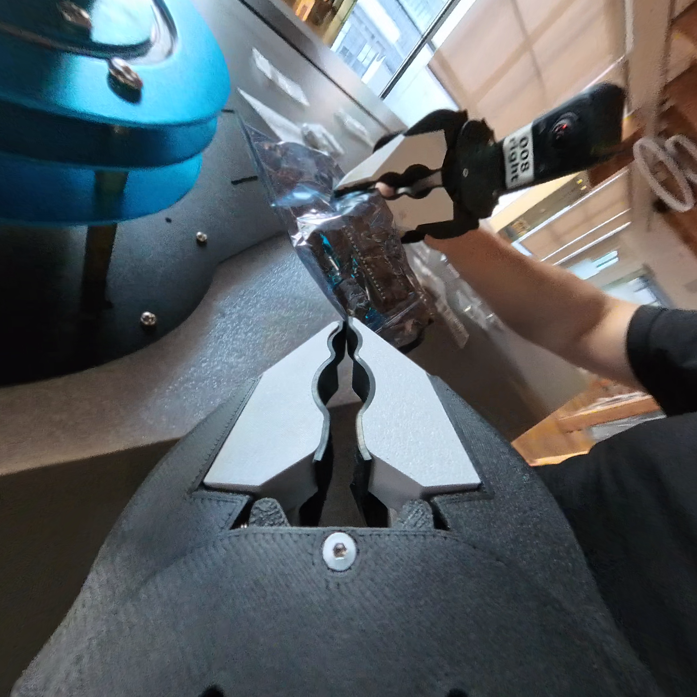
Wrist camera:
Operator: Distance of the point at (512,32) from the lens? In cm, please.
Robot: 317.2 cm.
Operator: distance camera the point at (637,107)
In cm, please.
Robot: 441.9 cm.
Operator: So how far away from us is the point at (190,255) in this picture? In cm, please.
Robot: 13.7 cm.
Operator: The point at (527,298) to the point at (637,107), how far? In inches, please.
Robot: 268.6 in.
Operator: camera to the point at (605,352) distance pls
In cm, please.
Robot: 34.6 cm.
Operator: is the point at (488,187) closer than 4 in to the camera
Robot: No.
